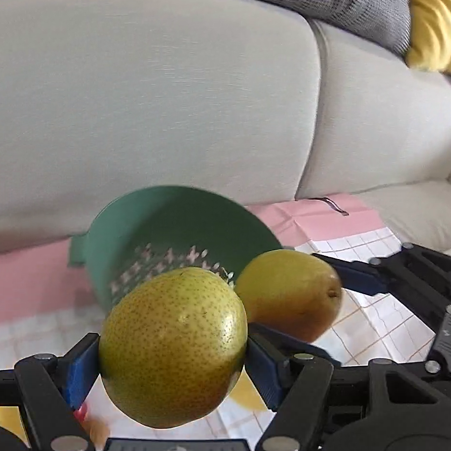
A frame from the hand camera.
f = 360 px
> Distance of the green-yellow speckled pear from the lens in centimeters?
roughly 11.8cm
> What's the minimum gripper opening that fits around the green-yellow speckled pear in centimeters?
roughly 5.7cm
